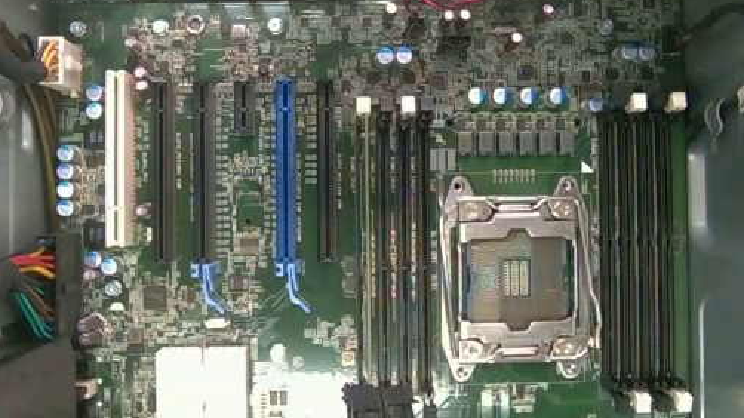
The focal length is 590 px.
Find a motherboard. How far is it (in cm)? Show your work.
Position in the image: (325, 196)
Edges: (87, 254), (683, 241)
Apparent size = sqrt((683 - 87)^2 + (254 - 241)^2) = 596 px
Actual size: about 30.4 cm
Distance from the camera = focal length * actual size / apparent size = 590 * 30.4 / 596 = 30.1 cm
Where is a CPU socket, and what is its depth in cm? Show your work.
Position in the image: (516, 280)
Edges: (516, 196), (521, 360)
Apparent size = sqrt((521 - 516)^2 + (360 - 196)^2) = 164 px
Actual size: about 8.3 cm
Distance from the camera = focal length * actual size / apparent size = 590 * 8.3 / 164 = 29.9 cm
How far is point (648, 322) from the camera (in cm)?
29.8
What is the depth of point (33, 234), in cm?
28.4
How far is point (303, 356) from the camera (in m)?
0.297
